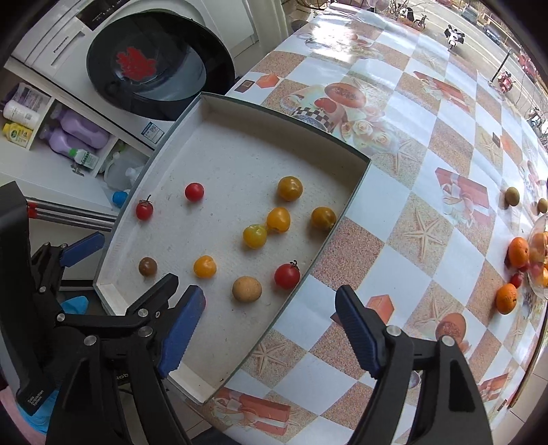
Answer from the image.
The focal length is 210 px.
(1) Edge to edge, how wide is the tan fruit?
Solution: About 0.026 m.
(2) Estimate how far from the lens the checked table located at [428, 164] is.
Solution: About 0.172 m.
